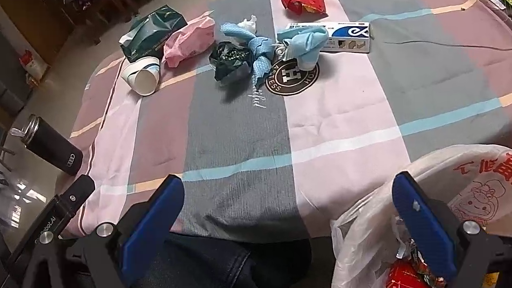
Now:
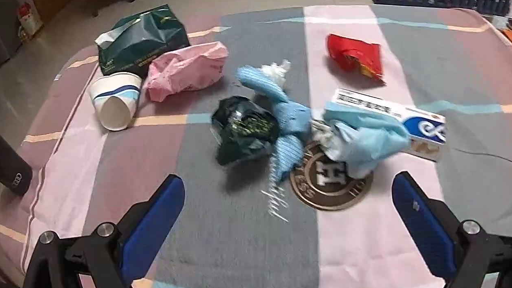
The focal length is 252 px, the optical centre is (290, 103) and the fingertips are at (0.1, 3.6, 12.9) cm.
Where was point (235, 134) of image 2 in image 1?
[224, 60]
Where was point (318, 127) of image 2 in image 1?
[277, 47]
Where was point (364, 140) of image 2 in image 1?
[298, 40]
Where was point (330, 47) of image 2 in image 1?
[283, 0]
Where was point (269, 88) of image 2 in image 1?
[243, 32]
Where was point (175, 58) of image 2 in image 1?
[180, 34]
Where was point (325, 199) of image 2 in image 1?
[288, 89]
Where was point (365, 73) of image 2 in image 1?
[309, 10]
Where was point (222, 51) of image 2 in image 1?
[211, 21]
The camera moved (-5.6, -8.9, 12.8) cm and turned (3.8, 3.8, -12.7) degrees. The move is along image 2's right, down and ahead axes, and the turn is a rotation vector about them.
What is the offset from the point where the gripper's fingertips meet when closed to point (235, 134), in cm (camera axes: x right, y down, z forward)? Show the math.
In image 1: (224, 60)
Lens distortion: small
With the camera's turn undone = (224, 60) rotated by (-3.8, -3.8, 12.7) degrees = (216, 61)
Parallax in y = 61 − 134 = -73 px
Pixels from centre = 61 − 103 = -42 px
Depth = (focal length × move down − pixels from centre × move ahead) / parallax = (252 × (-8.9) − (-42) × 12.8) / (-73) = (-2242.8 − (-537.6)) / (-73) = -1705.2 / (-73) = 23.4 cm
Right of the camera = (x − centre x) × depth / focal length = (235 − 290) × 23.4 / 252 = -5.1 cm
Down from the camera = (y − centre y) × depth / focal length = (134 − 103) × 23.4 / 252 = 2.9 cm
Offset = (right, down, depth) − fingertips = (-5.1, 2.9, 23.4) − (0.1, 3.6, 12.9) = (-5.2, -0.7, 10.5) cm
Between the fingers? no
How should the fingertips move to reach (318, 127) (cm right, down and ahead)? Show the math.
In image 1: (277, 47)
Lens distortion: small
With the camera's turn undone = (277, 47) rotated by (-3.8, -3.8, 12.7) degrees = (271, 61)
Parallax in y = 61 − 127 = -66 px
Pixels from centre = 61 − 103 = -42 px
Depth = (focal length × move down − pixels from centre × move ahead) / parallax = (252 × (-8.9) − (-42) × 12.8) / (-66) = (-2242.8 − (-537.6)) / (-66) = -1705.2 / (-66) = 25.8 cm
Right of the camera = (x − centre x) × depth / focal length = (318 − 290) × 25.8 / 252 = 2.9 cm
Down from the camera = (y − centre y) × depth / focal length = (127 − 103) × 25.8 / 252 = 2.5 cm
Offset = (right, down, depth) − fingertips = (2.9, 2.5, 25.8) − (0.1, 3.6, 12.9) = (2.8, -1.1, 12.9) cm
Between the fingers? no
